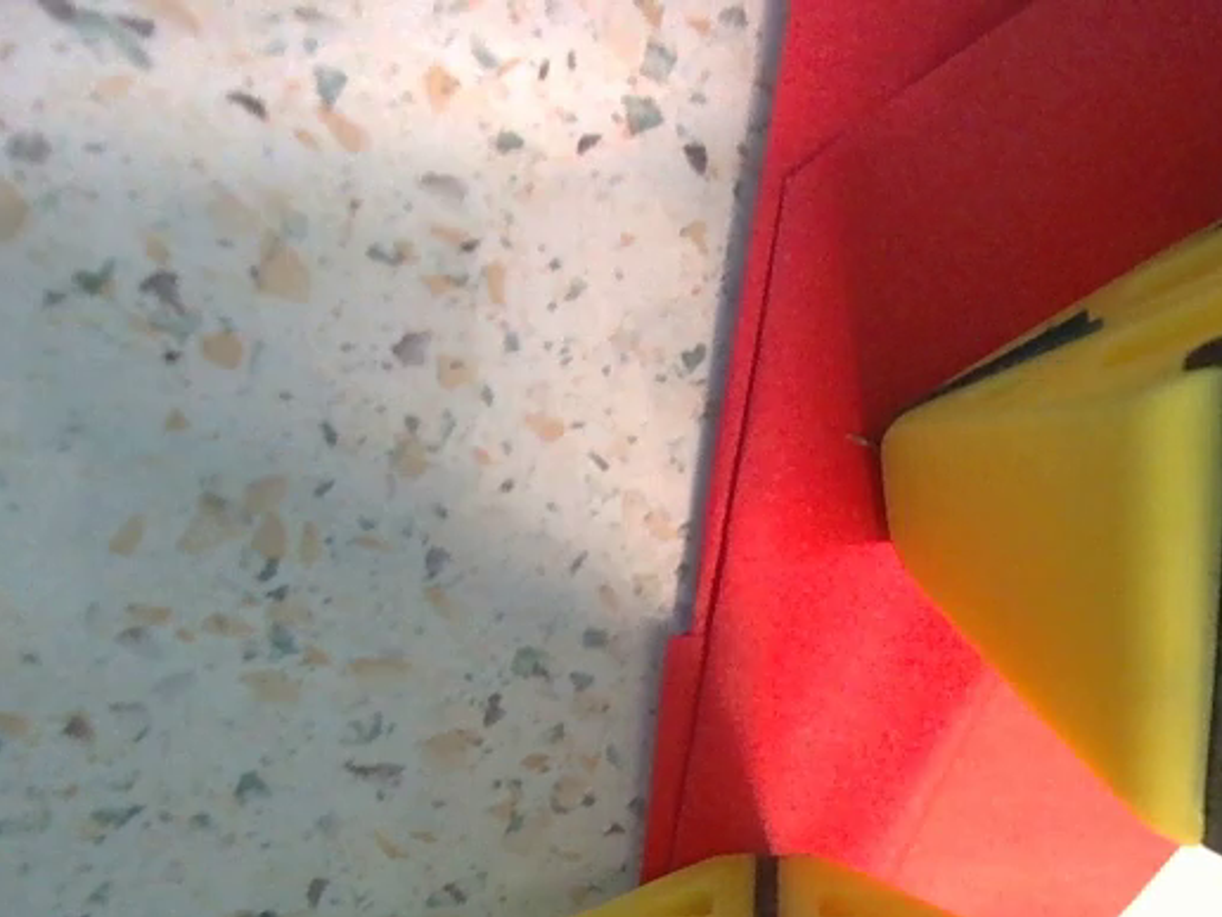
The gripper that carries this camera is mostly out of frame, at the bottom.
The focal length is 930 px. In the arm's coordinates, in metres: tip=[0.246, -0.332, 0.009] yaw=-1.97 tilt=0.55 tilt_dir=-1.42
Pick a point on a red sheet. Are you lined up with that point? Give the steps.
Red sheet: pixel (976, 159)
Where the gripper would land: (757, 897)
Error right in the image ≈ 0.024 m
Error up in the image ≈ 0.073 m
Image right, in the arm's axes = (cos(yaw), sin(yaw)) = (cos(-1.97), sin(-1.97)) = (-0.389, -0.921)
Image up, in the arm's axes = (-sin(yaw), cos(yaw)) = (0.921, -0.389)
Move = error right × image right + error up × image up = 0.024 × (-0.389, -0.921) + 0.073 × (0.921, -0.389) = (0.058, -0.051) m
Target = tip + move = (0.246, -0.332) + (0.058, -0.051) = (0.304, -0.383) m
Distance to move = √(0.058² + (-0.051)²) = 0.077 m
Lined up (within 0.02 m)? 0.077 ≥ 0.02, so no
